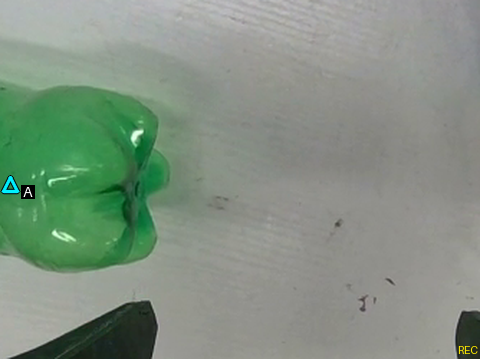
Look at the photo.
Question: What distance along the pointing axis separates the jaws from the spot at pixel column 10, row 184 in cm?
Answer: 3.6 cm.

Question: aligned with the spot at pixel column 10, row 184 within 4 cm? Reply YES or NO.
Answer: NO.

